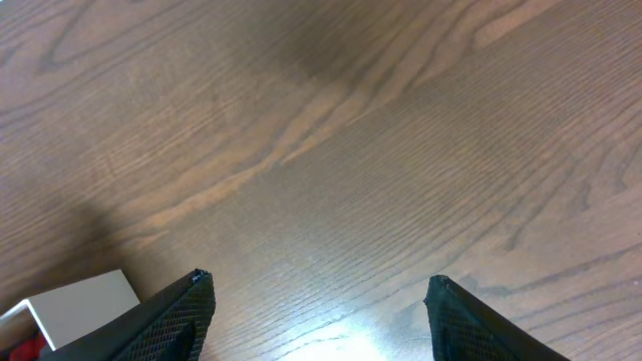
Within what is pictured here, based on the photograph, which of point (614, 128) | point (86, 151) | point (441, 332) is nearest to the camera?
point (441, 332)

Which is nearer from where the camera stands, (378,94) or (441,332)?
(441,332)

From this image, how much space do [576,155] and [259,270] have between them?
0.32 meters

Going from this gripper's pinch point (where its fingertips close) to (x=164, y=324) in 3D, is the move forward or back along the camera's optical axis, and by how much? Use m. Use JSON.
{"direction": "back", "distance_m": 0.020}

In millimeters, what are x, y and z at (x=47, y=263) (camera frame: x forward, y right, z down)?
(360, -302, 94)

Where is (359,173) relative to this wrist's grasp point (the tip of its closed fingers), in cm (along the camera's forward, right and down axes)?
(22.8, 4.1, -4.0)

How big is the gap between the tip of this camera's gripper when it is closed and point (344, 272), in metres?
0.23

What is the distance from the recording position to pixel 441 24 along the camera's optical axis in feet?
1.05

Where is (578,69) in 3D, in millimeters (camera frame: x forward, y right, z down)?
(302, 244, -103)

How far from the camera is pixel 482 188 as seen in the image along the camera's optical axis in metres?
0.31

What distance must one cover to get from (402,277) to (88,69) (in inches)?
16.19

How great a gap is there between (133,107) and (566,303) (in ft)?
1.56

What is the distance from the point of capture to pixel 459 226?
1.008 feet

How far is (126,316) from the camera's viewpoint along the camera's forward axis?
2.72 inches

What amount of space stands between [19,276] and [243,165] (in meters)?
0.29

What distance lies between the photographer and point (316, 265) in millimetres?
322

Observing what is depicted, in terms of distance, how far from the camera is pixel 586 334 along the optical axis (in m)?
0.29

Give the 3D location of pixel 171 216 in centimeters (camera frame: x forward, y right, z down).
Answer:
(34.5, -15.6, 3.9)

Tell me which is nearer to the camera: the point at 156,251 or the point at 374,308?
the point at 374,308

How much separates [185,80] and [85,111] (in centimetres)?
12.3

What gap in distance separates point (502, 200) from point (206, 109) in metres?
0.31

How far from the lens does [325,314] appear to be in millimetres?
318

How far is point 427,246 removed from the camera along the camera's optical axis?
1.017 feet

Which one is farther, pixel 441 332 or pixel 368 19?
pixel 368 19

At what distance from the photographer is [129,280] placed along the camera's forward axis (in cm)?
34.6

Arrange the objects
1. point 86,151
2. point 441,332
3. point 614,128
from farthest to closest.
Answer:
point 86,151 → point 614,128 → point 441,332

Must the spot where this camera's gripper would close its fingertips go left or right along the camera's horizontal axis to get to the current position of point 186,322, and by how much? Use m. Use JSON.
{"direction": "left", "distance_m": 0.036}
